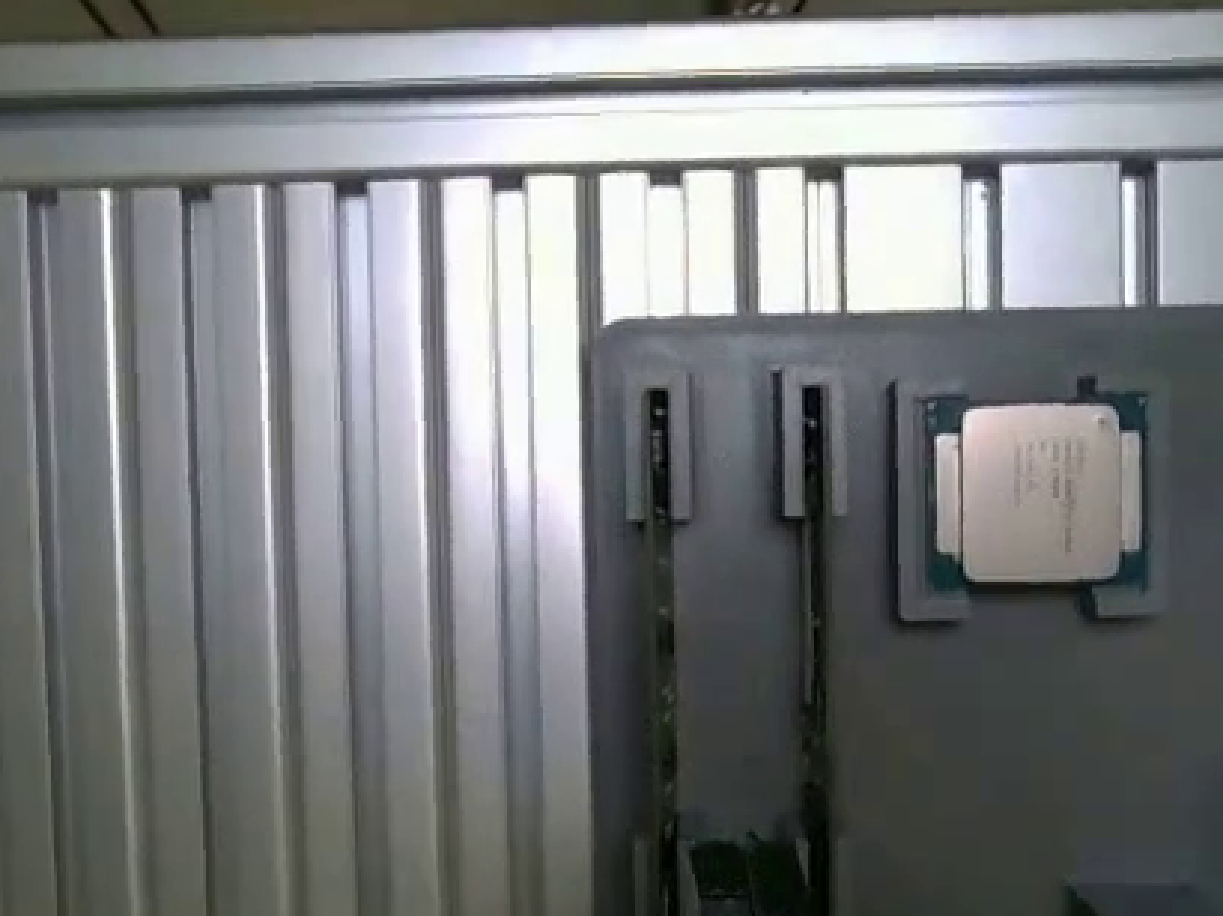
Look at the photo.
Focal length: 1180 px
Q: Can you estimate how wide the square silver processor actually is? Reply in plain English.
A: The width across the square silver processor works out to 39 mm.
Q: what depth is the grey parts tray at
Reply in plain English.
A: In camera coordinates, the grey parts tray has a depth of 290 mm.
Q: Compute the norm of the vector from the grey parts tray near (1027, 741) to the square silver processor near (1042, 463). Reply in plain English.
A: Between the grey parts tray near (1027, 741) and the square silver processor near (1042, 463), the distance is 70 mm.
